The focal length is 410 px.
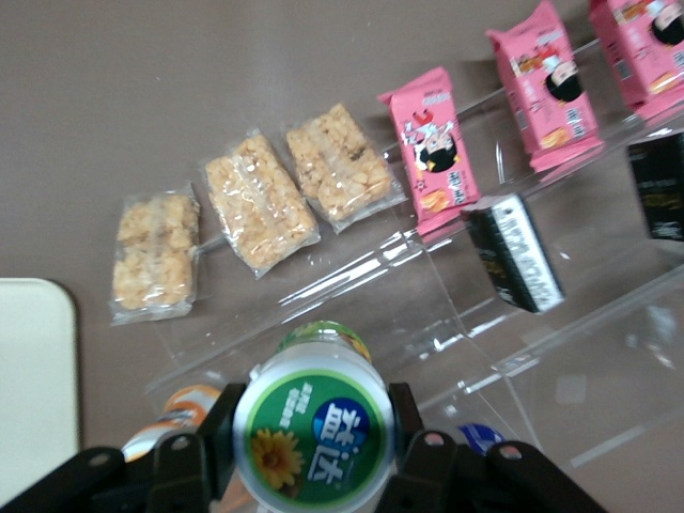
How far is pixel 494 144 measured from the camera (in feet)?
1.269

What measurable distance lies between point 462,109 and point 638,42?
0.139 meters

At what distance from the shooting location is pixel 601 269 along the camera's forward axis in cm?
39.5

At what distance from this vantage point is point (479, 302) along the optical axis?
39.4 cm

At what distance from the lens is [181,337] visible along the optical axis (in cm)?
38.8

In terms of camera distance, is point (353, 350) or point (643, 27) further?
point (643, 27)

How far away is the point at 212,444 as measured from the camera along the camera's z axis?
4.35 inches

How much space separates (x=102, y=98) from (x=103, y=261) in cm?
14.9

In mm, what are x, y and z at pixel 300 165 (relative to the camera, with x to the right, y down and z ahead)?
(-39, -78, 350)

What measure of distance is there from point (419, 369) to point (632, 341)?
21.1 cm

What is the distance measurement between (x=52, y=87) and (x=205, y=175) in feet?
0.546

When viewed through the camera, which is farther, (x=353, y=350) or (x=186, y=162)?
(x=186, y=162)

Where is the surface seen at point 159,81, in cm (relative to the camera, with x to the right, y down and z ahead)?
(-17.1, -16.1, 37.4)

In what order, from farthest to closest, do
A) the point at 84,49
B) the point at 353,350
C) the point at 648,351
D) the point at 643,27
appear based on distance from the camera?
the point at 648,351 > the point at 84,49 > the point at 643,27 > the point at 353,350

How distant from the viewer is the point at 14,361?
38.2cm

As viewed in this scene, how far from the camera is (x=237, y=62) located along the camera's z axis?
376mm

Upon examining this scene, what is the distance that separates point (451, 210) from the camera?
1.106ft

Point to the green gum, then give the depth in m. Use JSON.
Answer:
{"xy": [313, 424], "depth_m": 0.133}
